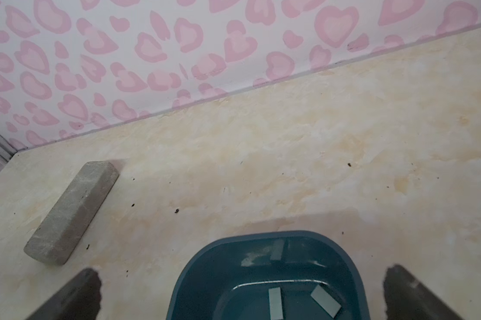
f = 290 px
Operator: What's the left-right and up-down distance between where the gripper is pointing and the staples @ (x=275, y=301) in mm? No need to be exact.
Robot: right 37 millimeters and down 187 millimeters
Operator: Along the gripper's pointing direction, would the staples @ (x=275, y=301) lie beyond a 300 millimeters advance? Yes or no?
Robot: no
